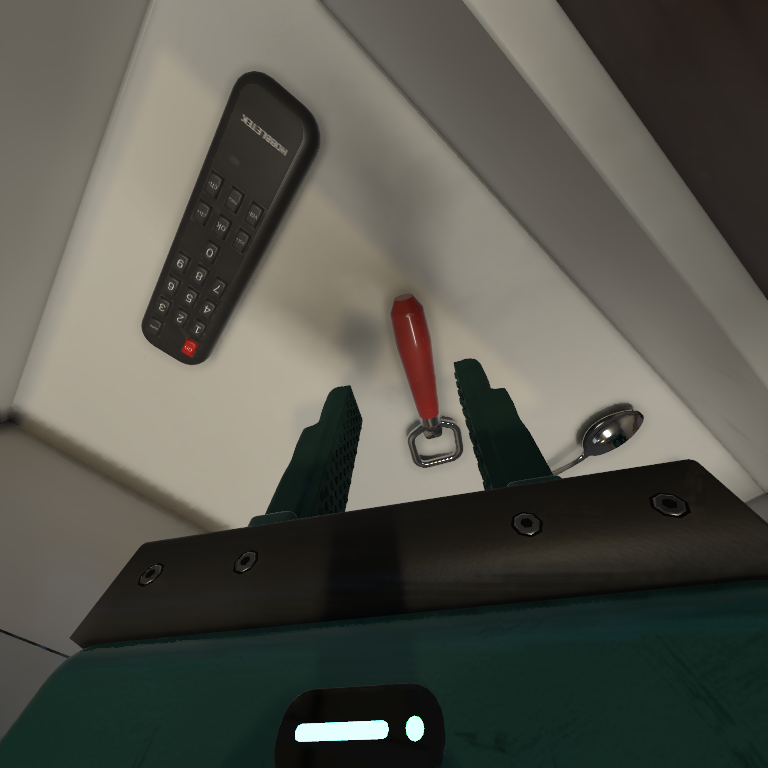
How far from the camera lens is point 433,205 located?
0.193m

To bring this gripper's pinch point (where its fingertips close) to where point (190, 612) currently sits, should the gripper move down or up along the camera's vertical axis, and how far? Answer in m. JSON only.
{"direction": "down", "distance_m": 0.034}

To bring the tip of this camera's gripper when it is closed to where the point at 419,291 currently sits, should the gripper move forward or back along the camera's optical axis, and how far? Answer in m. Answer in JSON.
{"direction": "forward", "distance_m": 0.064}

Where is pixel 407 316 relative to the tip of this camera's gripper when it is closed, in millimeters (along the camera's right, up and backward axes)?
(4, 44, -49)

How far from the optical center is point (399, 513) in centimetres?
6.3

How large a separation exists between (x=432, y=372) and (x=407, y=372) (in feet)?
0.054

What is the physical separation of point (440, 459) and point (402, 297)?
134 millimetres

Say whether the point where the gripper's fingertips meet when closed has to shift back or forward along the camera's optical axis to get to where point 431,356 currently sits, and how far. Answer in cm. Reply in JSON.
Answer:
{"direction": "forward", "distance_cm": 6.7}

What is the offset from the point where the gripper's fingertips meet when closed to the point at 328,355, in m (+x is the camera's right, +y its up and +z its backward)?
(-0.049, 0.024, -0.090)

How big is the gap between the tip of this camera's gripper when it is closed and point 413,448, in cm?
11.9

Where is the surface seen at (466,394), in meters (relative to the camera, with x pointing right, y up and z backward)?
(0.029, -0.004, -0.118)

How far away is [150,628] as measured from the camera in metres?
0.056

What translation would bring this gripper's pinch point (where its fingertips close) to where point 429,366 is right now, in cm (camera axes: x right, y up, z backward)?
(2.0, 1.5, -6.8)

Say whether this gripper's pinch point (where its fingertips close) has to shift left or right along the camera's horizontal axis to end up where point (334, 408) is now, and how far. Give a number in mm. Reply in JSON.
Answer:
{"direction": "left", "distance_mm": 29}

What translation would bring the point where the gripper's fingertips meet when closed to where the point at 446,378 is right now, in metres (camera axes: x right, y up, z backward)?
(0.035, 0.008, -0.091)

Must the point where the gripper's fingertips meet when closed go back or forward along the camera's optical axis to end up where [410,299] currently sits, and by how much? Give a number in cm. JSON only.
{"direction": "forward", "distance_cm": 4.9}

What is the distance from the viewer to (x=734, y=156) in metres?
0.065

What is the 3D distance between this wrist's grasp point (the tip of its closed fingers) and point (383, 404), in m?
0.107

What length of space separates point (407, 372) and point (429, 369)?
0.57 inches

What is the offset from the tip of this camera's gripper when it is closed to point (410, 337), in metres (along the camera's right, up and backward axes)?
(0.006, 0.032, -0.055)
